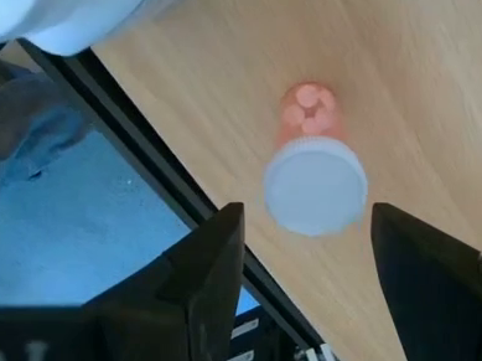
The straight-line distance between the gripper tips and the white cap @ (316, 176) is 0.6 in.
